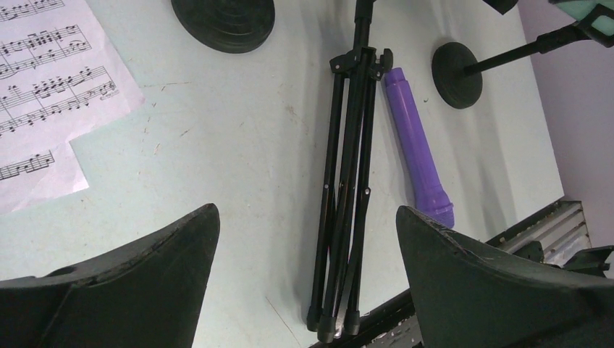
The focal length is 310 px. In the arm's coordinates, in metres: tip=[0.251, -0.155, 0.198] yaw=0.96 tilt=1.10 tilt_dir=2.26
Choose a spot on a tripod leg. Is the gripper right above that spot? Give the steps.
Tripod leg: pixel (326, 213)
Spot straight below the gripper: (219, 218)
Gap right in the image ≈ 0.115 m
Gap up in the image ≈ 0.006 m
Image right, in the arm's axes = (cos(yaw), sin(yaw)) = (cos(0.96), sin(0.96)) = (0.574, 0.819)
Image up, in the arm's axes = (-sin(yaw), cos(yaw)) = (-0.819, 0.574)
Move = gap right · image right + gap up · image up = 0.115 · (0.574, 0.819) + 0.006 · (-0.819, 0.574) = (0.061, 0.098) m
Goal = tip + move = (0.251, -0.155) + (0.061, 0.098) = (0.312, -0.057) m
Distance to move = √(0.061² + 0.098²) = 0.115 m
Lined up (within 0.02 m)? 0.115 ≥ 0.02, so no
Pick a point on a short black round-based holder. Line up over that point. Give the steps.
Short black round-based holder: pixel (229, 25)
Spot straight below the gripper: (219, 218)
Gap right in the image ≈ -0.002 m
Gap up in the image ≈ 0.201 m
Image right, in the arm's axes = (cos(yaw), sin(yaw)) = (cos(0.96), sin(0.96)) = (0.574, 0.819)
Image up, in the arm's axes = (-sin(yaw), cos(yaw)) = (-0.819, 0.574)
Move = gap right · image right + gap up · image up = -0.002 · (0.574, 0.819) + 0.201 · (-0.819, 0.574) = (-0.166, 0.114) m
Goal = tip + move = (0.251, -0.155) + (-0.166, 0.114) = (0.085, -0.041) m
Distance to move = √((-0.166)² + 0.114²) = 0.201 m
Lined up before the move (within 0.02 m)? 0.201 ≥ 0.02, so no
